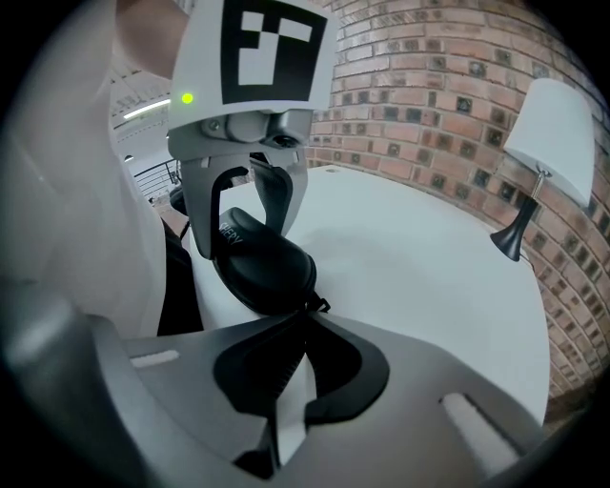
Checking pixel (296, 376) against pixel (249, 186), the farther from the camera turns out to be pixel (249, 186).
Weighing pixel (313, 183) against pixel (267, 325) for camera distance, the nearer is pixel (267, 325).
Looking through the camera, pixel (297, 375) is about 0.091 m away.
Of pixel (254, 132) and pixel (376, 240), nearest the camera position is pixel (254, 132).
